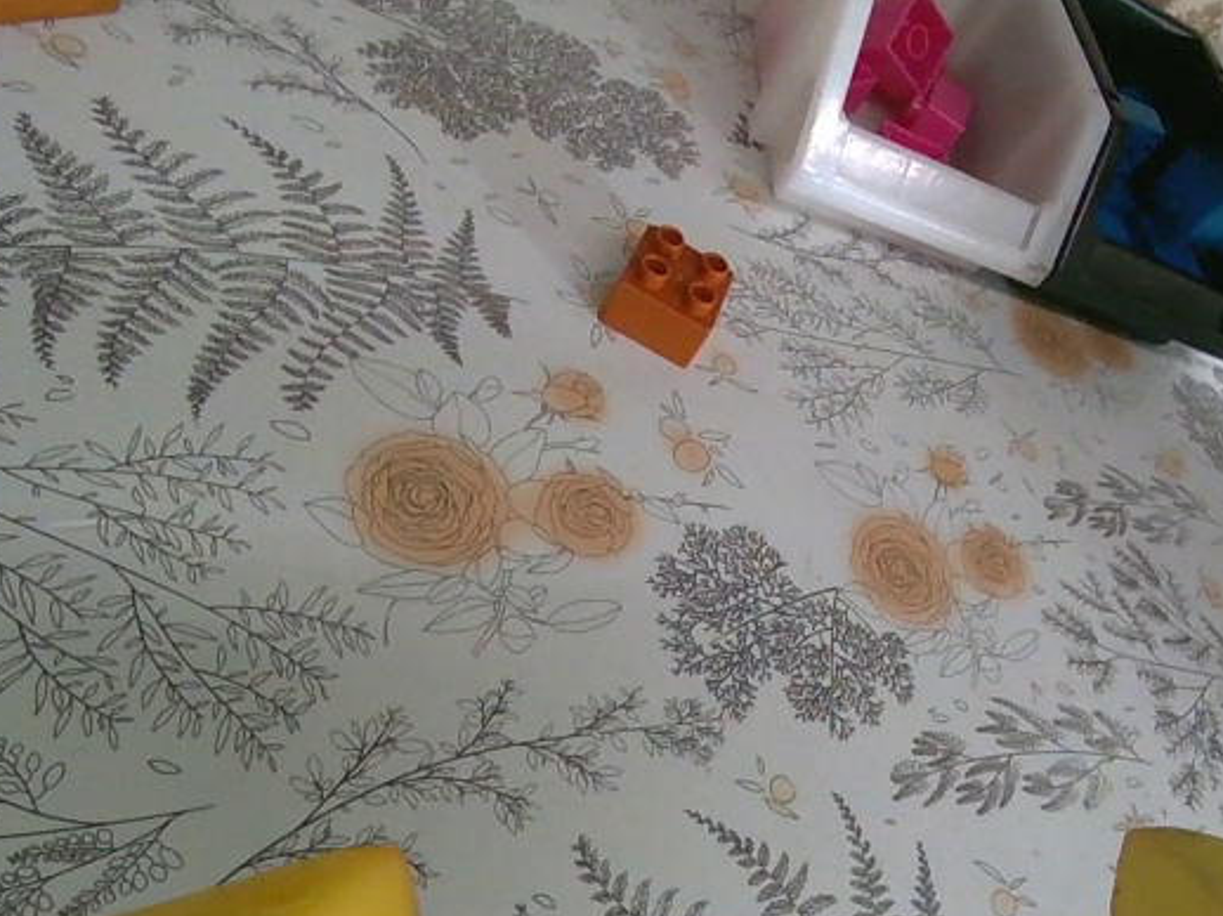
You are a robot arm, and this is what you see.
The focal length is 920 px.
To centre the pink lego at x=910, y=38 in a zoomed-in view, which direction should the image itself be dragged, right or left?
Left.
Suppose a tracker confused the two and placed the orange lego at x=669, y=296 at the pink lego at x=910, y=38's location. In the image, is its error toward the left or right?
Right.
